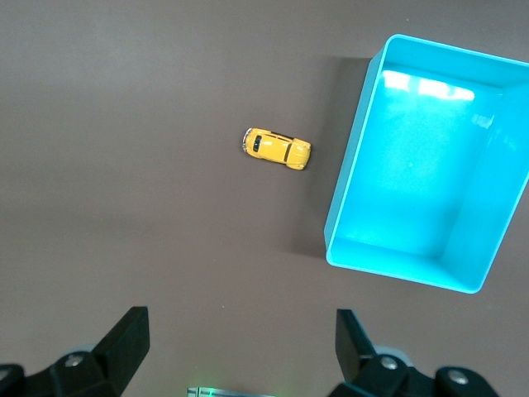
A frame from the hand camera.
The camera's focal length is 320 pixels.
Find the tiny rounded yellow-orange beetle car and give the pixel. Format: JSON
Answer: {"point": [276, 148]}
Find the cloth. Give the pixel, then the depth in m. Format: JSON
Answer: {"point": null, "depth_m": null}
